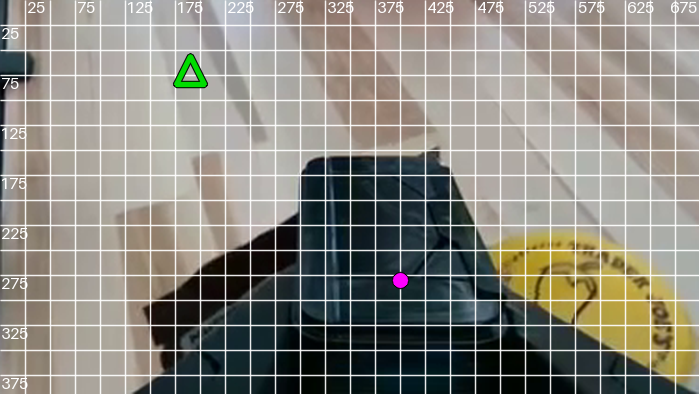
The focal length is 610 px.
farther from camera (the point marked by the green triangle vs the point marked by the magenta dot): The point marked by the green triangle
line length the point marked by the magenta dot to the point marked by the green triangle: 328 mm
